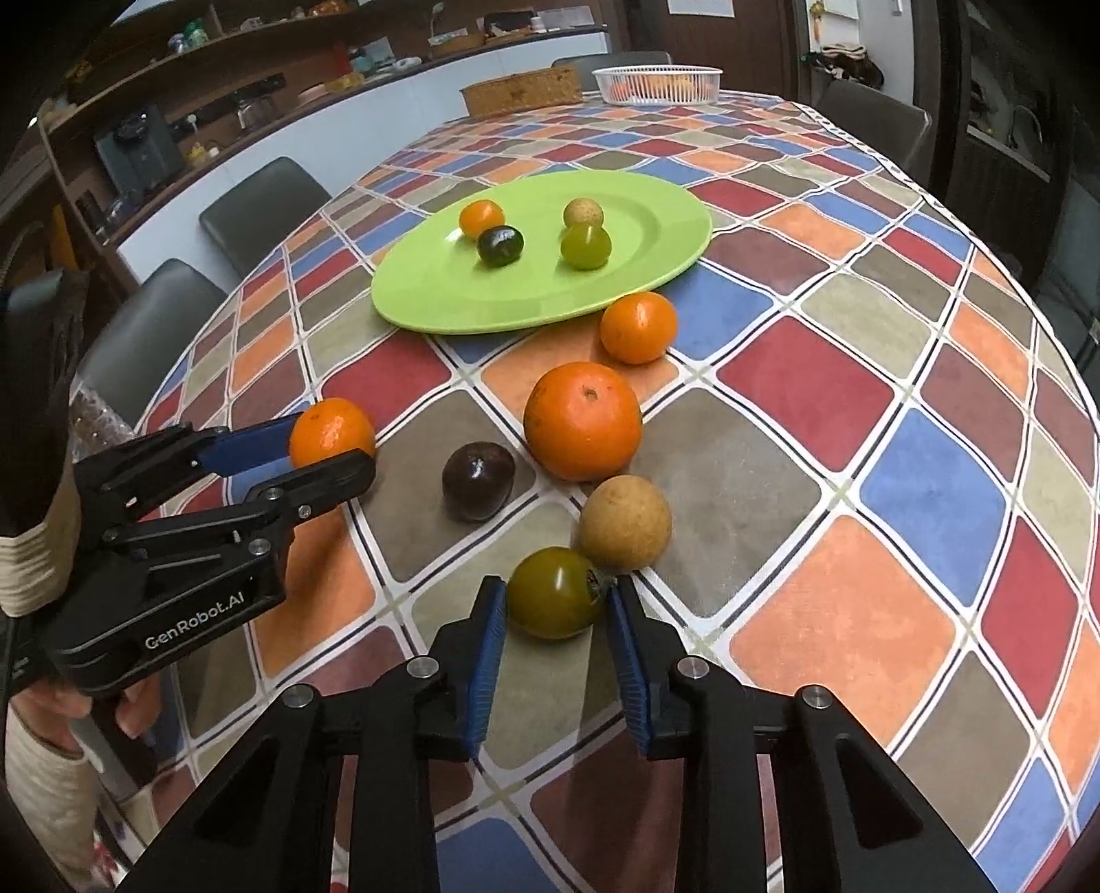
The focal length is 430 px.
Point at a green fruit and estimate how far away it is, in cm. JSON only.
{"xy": [555, 593], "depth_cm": 11.1}
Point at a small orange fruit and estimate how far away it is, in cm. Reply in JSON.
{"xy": [639, 323], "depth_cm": 16.0}
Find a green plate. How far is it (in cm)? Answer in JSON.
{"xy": [433, 284], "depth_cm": 24.0}
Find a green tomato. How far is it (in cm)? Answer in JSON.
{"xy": [586, 246], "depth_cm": 20.5}
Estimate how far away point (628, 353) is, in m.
0.166
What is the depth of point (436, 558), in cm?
14.7
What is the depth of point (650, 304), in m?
0.162
